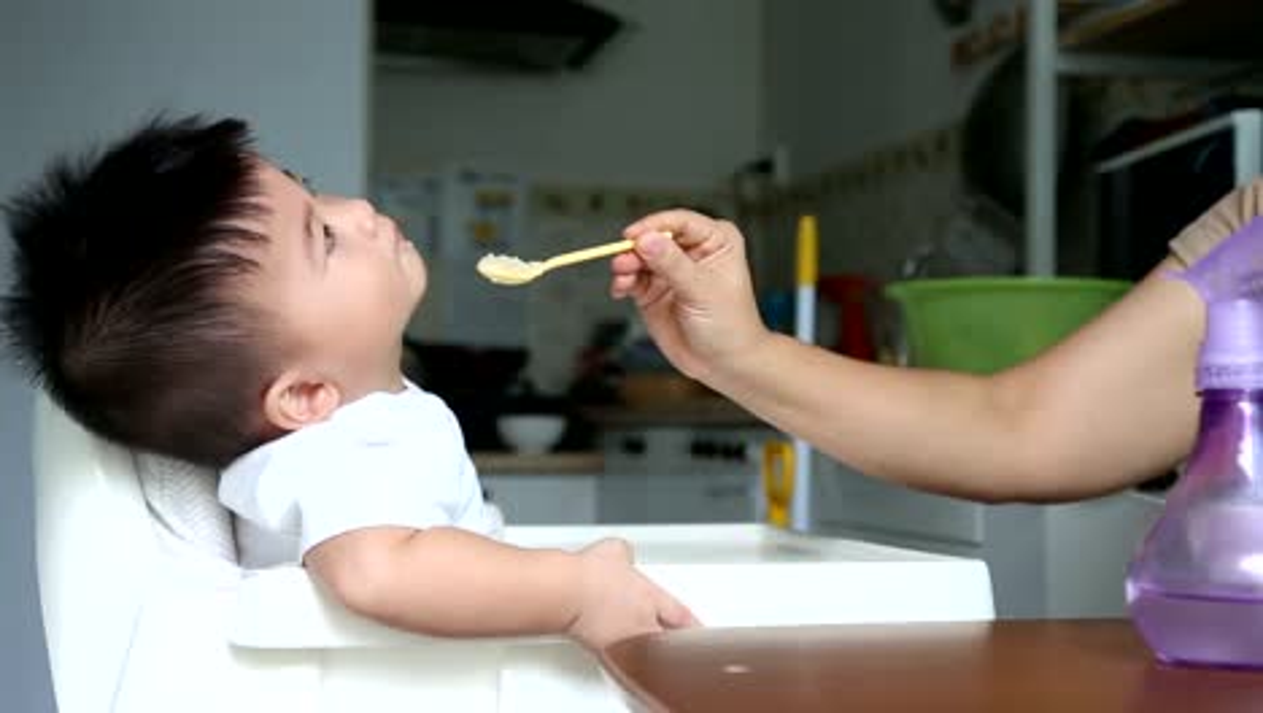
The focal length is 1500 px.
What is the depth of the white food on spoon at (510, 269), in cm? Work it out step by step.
Opposite edges: (476, 263), (544, 274)
True span parallel to the image plane: about 3.8 cm
Span in the image = sqrt((544 - 476)^2 + (274 - 263)^2) = 69 px
Depth = focal length * true span / span in the image = 1500 * 3.8 / 69 = 82.6 cm
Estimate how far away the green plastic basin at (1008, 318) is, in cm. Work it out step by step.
Opposite edges: (884, 289), (1128, 289)
True span parallel to the image plane: about 28.2 cm
Span in the image = 1128 - 884 = 244 px
Depth = focal length * true span / span in the image = 1500 * 28.2 / 244 = 173.4 cm
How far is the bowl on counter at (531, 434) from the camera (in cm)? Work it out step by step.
Opposite edges: (496, 427), (566, 427)
True span parallel to the image plane: about 14.8 cm
Span in the image = 566 - 496 = 70 px
Depth = focal length * true span / span in the image = 1500 * 14.8 / 70 = 317.1 cm
